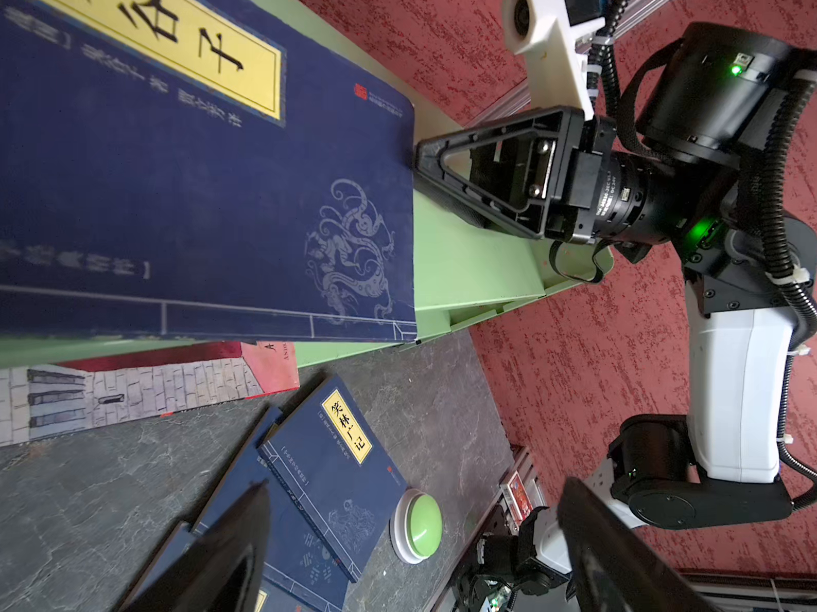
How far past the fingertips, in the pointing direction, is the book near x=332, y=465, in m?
For the fingertips to be even with the book near x=332, y=465, the arm must advance 0.228 metres.
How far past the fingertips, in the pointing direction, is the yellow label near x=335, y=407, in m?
For the fingertips to be even with the yellow label near x=335, y=407, the arm must advance 0.280 metres.
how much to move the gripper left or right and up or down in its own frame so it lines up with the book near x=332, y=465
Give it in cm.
The alignment correction needed for the book near x=332, y=465 in the gripper's own frame is 10.1 centimetres to the left and 26.6 centimetres down.
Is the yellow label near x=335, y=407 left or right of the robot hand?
Relative to the gripper, the yellow label near x=335, y=407 is on the left.
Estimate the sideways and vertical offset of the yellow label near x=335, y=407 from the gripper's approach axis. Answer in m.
To center the yellow label near x=335, y=407 on the tool axis, the gripper moves 0.104 metres to the left and 0.230 metres down.
